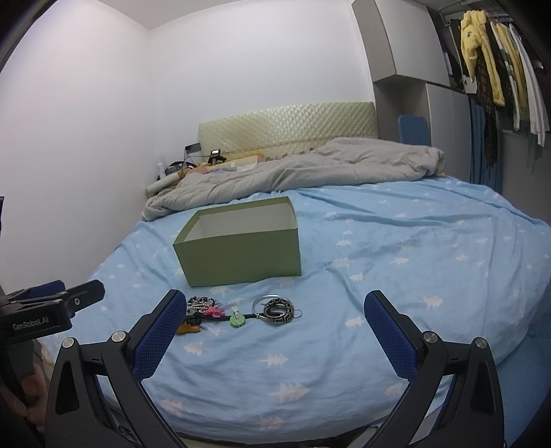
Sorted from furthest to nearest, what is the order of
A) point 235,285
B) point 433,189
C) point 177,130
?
point 177,130, point 433,189, point 235,285

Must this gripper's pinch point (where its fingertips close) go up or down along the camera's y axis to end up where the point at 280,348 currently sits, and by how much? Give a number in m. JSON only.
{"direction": "down", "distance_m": 0.123}

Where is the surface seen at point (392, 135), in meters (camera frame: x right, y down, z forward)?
(1.217, -0.963, 1.769)

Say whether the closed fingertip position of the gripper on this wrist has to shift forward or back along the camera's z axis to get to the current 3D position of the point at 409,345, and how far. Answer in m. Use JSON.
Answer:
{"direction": "back", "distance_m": 0.070}

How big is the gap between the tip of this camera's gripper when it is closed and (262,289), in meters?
0.253

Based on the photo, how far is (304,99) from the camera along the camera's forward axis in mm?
1722

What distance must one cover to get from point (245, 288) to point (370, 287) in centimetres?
22.5

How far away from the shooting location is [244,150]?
6.061ft

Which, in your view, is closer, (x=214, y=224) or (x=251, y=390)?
(x=251, y=390)

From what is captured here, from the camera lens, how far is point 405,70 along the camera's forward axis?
1131 millimetres

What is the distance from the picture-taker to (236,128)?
1774 mm

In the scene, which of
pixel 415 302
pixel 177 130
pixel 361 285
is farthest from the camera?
pixel 177 130

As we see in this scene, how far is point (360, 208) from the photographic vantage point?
2.039ft

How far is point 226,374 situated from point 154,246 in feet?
1.732

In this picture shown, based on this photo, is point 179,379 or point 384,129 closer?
point 179,379

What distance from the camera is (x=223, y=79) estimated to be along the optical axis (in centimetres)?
162.4

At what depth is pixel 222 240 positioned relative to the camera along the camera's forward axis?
370mm

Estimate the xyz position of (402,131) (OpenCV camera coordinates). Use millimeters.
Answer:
(1068, -815, 1375)

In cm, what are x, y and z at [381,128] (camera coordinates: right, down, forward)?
(107.7, -101.8, 174.2)

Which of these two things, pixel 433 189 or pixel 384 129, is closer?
pixel 433 189

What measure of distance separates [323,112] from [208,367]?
2018 mm

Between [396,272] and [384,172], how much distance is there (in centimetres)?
67.9

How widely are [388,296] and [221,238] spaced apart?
0.993 ft

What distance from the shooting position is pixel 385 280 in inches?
13.28

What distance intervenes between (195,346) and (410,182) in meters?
0.972

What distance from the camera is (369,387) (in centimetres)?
17.8

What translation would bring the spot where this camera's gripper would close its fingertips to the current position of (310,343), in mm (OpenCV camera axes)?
(48, 117, 124)
